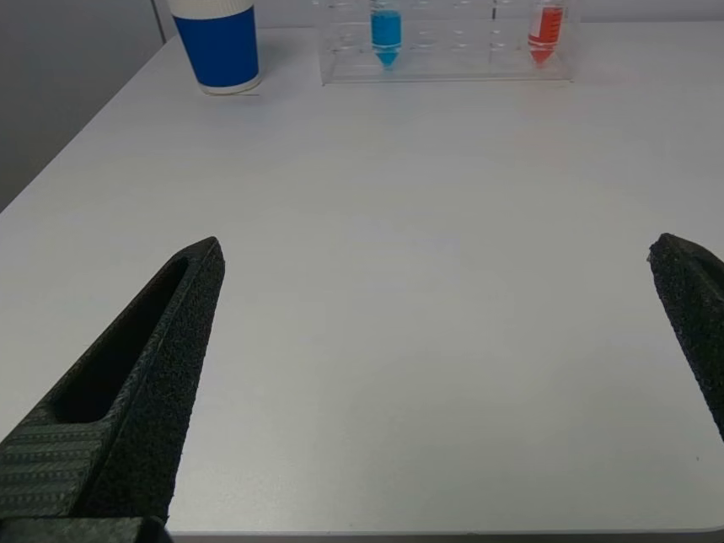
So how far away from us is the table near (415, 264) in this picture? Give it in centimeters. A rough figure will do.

32

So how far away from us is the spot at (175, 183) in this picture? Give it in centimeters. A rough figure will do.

40

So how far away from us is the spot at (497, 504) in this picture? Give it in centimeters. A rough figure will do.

21

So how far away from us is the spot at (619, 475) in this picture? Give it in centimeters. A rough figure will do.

21

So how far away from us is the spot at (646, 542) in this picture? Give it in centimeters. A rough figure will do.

20

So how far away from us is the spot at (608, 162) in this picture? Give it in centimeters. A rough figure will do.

39

